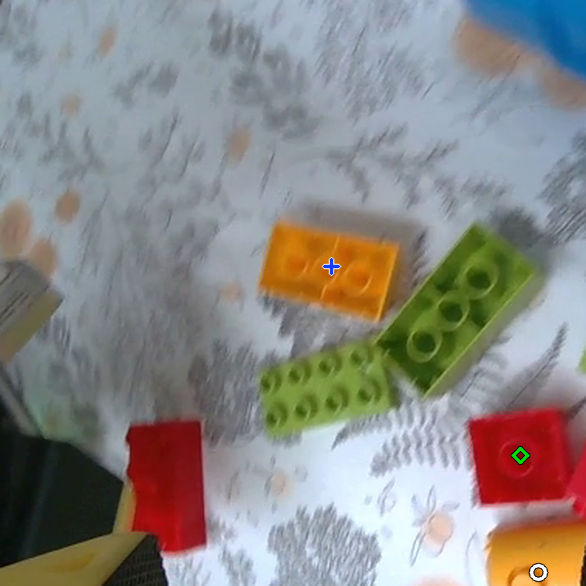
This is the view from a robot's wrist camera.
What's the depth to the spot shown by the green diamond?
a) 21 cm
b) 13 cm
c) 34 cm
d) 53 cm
a)
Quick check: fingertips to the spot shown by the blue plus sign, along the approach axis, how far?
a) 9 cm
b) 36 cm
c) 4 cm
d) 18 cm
d)
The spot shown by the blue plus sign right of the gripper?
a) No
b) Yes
a)
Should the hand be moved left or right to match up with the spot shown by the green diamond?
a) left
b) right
b)
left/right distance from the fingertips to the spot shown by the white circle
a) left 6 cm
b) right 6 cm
b)
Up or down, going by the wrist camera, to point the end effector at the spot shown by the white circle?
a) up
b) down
b)
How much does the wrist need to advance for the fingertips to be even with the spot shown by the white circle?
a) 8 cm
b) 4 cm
a)
